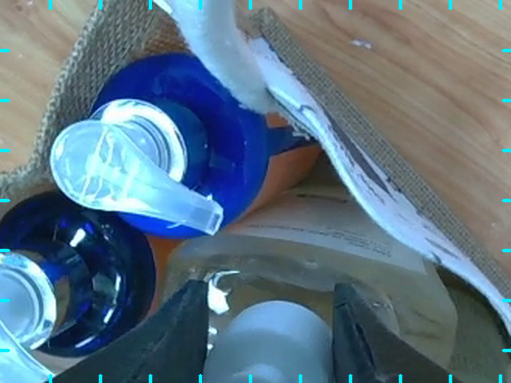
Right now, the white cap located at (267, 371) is 0.03 m from the gripper tips.
